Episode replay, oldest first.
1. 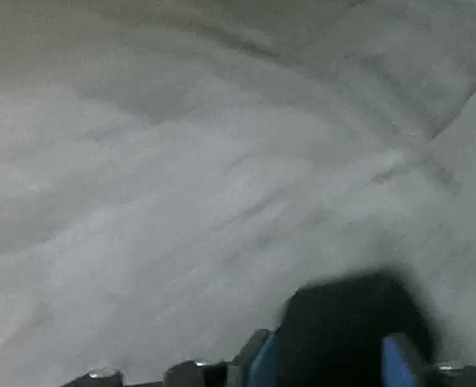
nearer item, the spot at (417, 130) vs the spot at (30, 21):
the spot at (417, 130)
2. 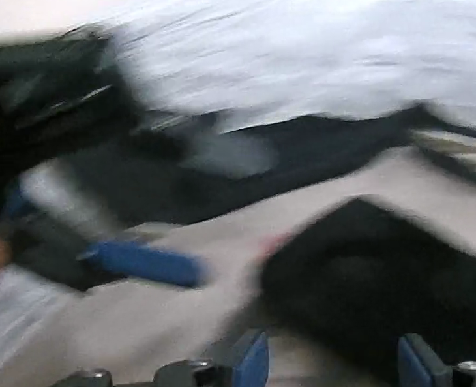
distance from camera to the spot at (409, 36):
0.51 meters
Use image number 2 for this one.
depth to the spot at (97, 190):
0.39 meters
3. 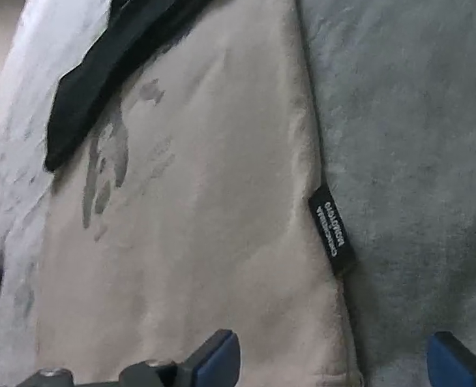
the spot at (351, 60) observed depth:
0.22 meters
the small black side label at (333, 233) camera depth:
0.19 meters
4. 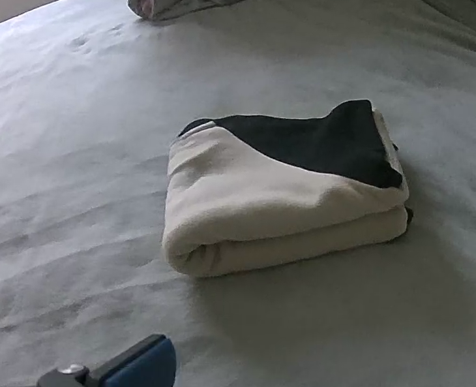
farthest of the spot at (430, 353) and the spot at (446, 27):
the spot at (446, 27)
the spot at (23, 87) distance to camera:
0.80 meters
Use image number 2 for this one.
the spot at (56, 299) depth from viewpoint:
0.30 meters
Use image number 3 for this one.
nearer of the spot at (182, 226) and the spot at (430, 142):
the spot at (430, 142)
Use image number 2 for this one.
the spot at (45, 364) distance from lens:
0.26 meters
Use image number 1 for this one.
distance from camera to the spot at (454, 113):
0.30 meters
